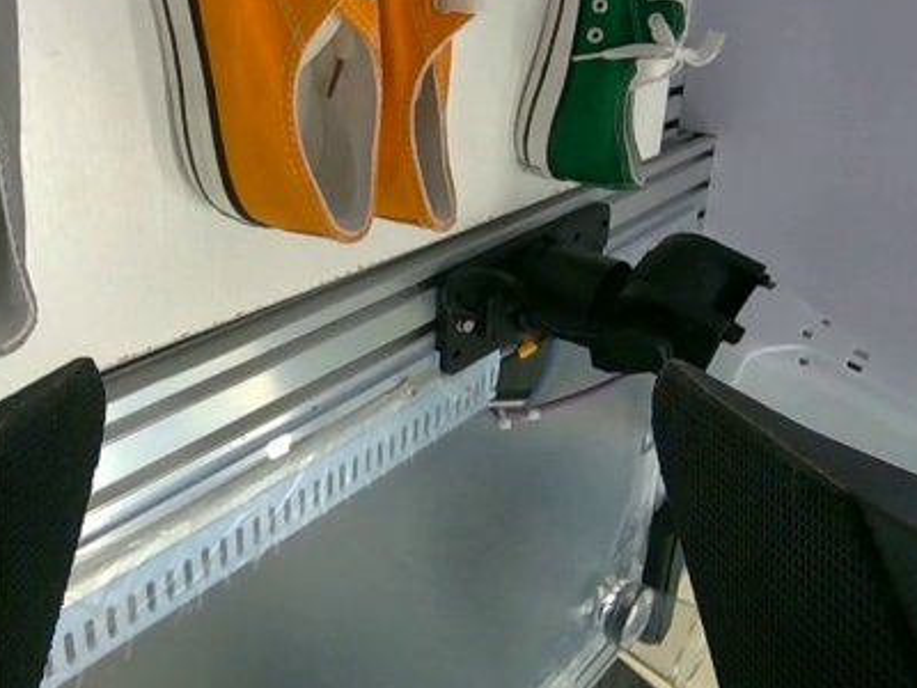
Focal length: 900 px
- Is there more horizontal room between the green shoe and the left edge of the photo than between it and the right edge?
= yes
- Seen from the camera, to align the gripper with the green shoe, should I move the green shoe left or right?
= left
